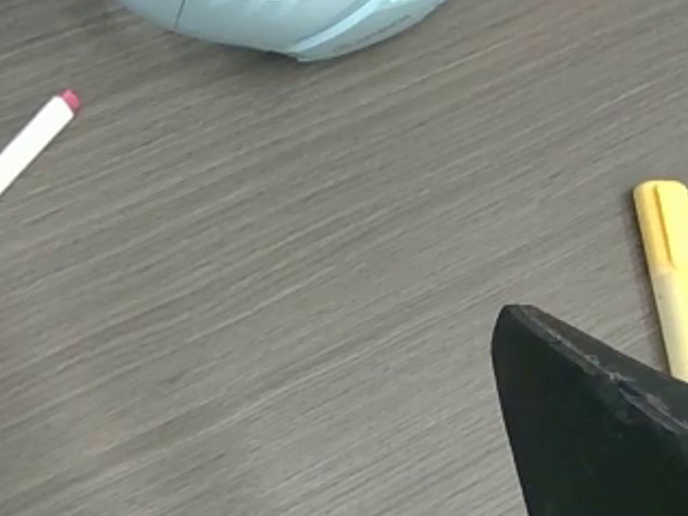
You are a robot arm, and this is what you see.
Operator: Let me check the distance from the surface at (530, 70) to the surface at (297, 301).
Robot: 171 mm
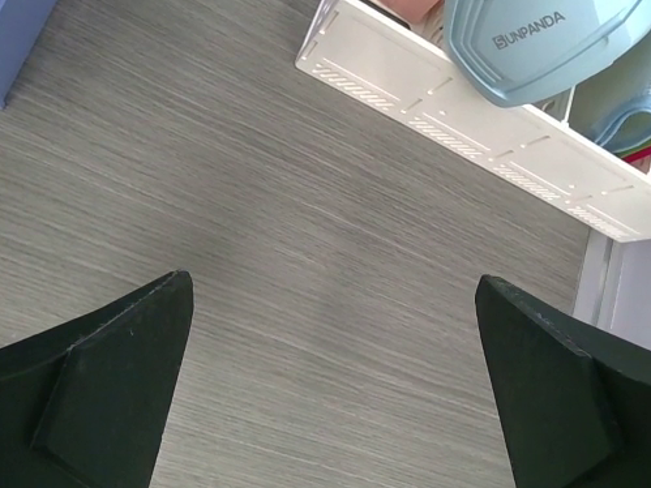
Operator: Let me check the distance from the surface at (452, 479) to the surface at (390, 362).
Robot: 96 mm
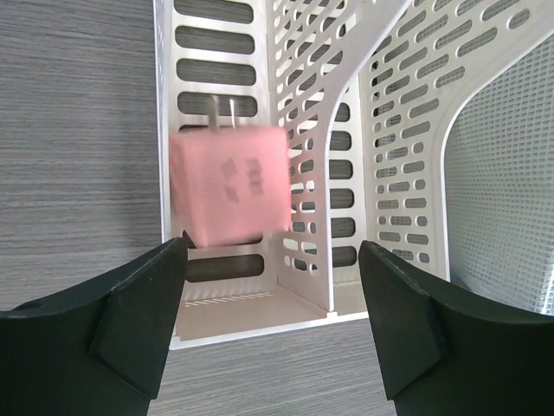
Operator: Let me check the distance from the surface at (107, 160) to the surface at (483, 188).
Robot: 236 mm
